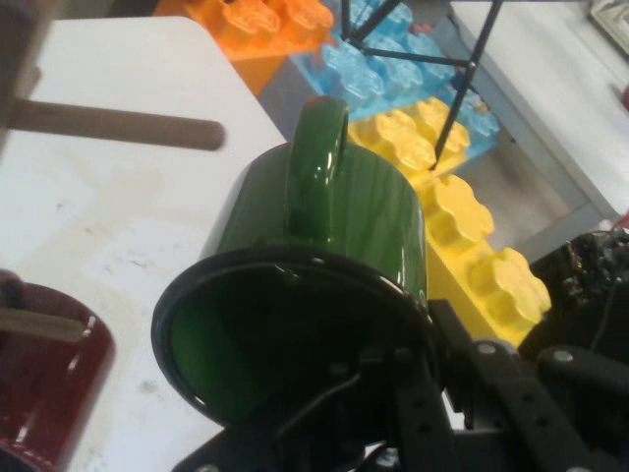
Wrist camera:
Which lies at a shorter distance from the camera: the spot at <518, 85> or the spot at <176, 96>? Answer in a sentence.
When the spot at <518, 85> and the spot at <176, 96> are compared by distance to the camera, the closer is the spot at <176, 96>.
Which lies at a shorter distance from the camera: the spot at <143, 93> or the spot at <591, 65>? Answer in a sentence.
When the spot at <143, 93> and the spot at <591, 65> are compared by distance to the camera, the closer is the spot at <143, 93>.
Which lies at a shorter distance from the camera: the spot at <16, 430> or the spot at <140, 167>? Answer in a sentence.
When the spot at <16, 430> and the spot at <140, 167> are compared by distance to the camera, the closer is the spot at <16, 430>.
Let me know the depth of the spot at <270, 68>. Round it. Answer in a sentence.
The spot at <270, 68> sits 97 cm from the camera.
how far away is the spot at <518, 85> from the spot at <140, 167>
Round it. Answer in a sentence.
From the spot at <140, 167> to the spot at <518, 85> it is 101 cm.
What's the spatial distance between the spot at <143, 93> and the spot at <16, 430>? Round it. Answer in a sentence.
The spot at <16, 430> lies at a distance from the spot at <143, 93> of about 41 cm.
